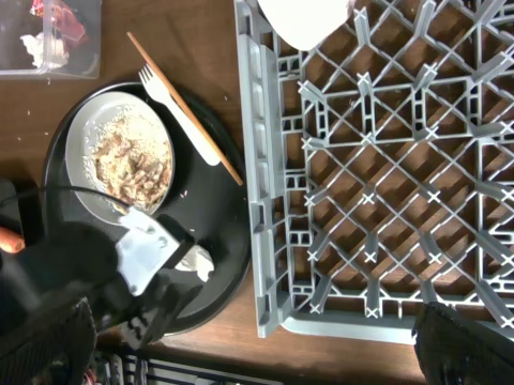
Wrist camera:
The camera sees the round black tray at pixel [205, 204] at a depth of 466 millimetres.
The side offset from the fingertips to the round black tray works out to 70 millimetres to the left.
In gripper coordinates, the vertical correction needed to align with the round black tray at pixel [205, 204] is 138 millimetres down.
